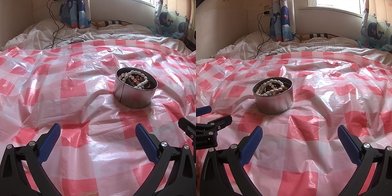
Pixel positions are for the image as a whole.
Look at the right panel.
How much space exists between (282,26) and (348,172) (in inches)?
36.95

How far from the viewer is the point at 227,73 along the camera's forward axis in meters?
0.401

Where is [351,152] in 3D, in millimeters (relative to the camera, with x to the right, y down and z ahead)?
(53, 51, 63)

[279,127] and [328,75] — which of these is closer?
[279,127]

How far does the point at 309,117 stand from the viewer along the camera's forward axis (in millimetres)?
176

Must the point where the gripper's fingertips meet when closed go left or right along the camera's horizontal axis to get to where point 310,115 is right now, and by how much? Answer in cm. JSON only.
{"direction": "right", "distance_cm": 2.2}

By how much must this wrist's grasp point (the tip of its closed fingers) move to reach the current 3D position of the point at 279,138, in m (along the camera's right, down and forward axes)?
(-0.035, 0.026, 0.018)

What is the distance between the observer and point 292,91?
0.214 m

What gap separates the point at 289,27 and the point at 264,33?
0.246m

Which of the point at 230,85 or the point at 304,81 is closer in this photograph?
the point at 304,81

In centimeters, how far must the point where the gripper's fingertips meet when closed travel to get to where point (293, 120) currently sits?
4.4

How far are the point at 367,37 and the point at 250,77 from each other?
1.007 m

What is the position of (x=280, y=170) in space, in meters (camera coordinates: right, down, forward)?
(-0.023, 0.109, 0.109)

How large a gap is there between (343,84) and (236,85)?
35.3cm

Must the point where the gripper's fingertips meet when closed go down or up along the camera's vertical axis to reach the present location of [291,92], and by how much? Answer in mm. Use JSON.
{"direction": "up", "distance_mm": 54}

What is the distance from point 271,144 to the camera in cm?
13.9

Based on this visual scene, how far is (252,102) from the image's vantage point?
0.772 ft

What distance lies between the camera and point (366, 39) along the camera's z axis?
0.533 metres

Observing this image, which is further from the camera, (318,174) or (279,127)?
(279,127)

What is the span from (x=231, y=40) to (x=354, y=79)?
1.077 m

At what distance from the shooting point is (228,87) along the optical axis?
11.45 inches

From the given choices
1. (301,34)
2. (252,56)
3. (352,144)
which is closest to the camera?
(352,144)

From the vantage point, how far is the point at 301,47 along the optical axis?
2.015 ft

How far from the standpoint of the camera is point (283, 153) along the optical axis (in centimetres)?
12.8

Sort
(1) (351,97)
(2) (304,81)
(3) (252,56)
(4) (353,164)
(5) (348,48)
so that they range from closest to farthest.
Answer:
(4) (353,164) → (1) (351,97) → (2) (304,81) → (5) (348,48) → (3) (252,56)

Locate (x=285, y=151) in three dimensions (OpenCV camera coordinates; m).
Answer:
(-0.014, 0.084, 0.130)

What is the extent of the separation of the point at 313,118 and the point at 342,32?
3.381ft
